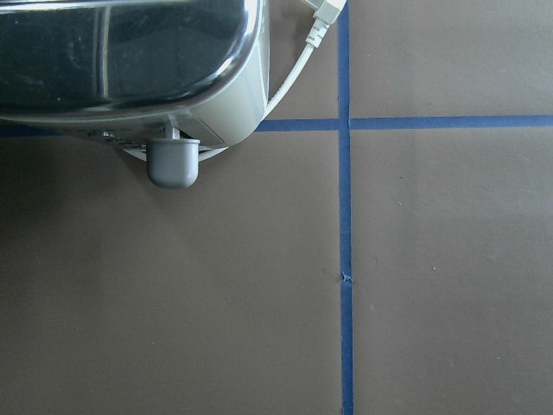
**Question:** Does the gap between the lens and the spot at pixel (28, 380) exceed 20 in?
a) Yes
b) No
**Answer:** b) No

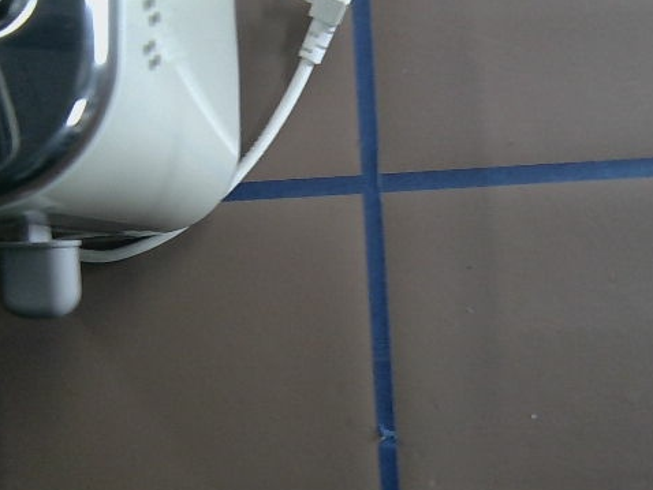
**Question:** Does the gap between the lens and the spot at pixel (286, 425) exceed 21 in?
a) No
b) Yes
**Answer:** a) No

